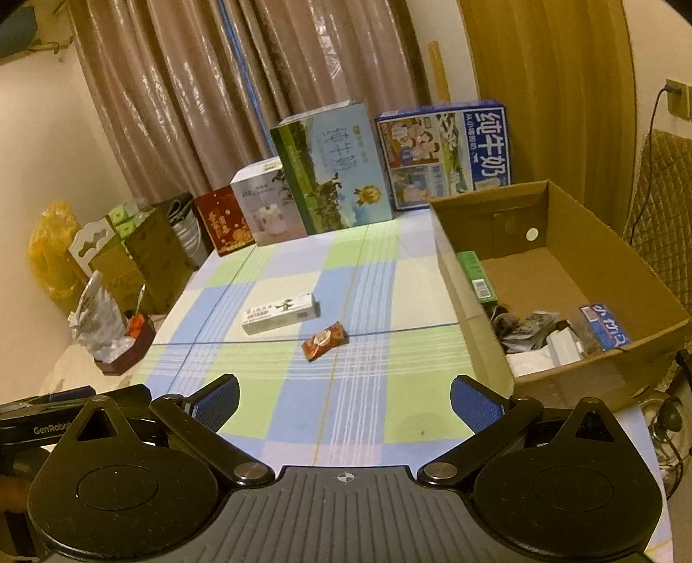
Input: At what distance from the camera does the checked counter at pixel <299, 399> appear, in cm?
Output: around 41.0cm
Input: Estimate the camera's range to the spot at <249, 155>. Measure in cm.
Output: around 150.9cm
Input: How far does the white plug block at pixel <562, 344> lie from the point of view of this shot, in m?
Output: around 0.285m
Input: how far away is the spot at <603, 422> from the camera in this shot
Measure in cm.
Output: around 6.2cm
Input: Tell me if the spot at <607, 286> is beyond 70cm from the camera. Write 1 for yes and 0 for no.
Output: 0
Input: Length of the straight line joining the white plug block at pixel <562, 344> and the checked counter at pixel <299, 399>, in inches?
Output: around 12.9in
